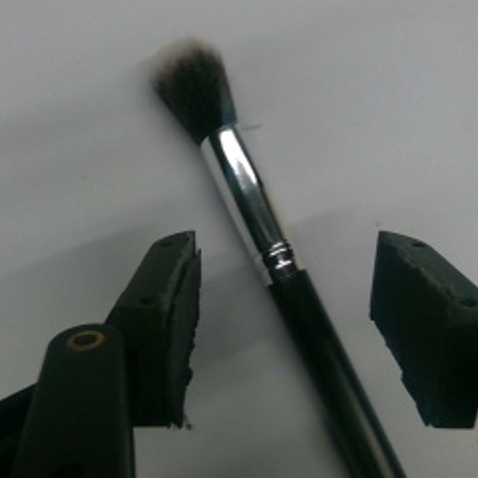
[request] What gripper opening do I need for the shiny metal ferrule seen at (x=236, y=174)?
[reply] 1.1 cm
[request] Along its longest axis, how long is the shiny metal ferrule seen at (x=236, y=174)?
(A) 4.8 cm
(B) 2.9 cm
[reply] (A)
[request] How far does the camera sit from the shiny metal ferrule seen at (x=236, y=174)?
(A) 12.7 cm
(B) 4.7 cm
(C) 7.7 cm
[reply] (A)
[request] Estimate the camera's range to the thin brush seen at (x=192, y=80).
(A) 12.7 cm
(B) 5.6 cm
(C) 19.1 cm
(D) 8.4 cm
[reply] (A)
[request] Find the depth of the brush handle seen at (x=371, y=459).
(A) 7.1 cm
(B) 11.1 cm
(C) 4.5 cm
[reply] (B)
